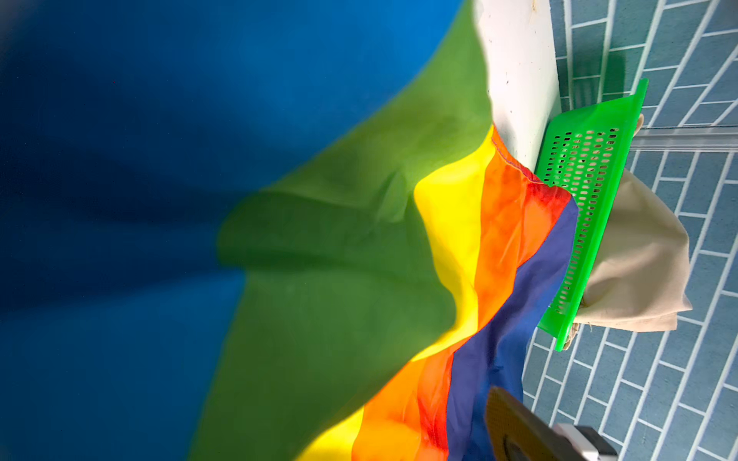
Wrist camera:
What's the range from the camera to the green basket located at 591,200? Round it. 14 inches
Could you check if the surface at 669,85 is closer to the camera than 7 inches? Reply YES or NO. NO
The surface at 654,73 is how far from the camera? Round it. 15 inches
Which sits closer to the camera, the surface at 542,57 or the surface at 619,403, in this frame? The surface at 542,57
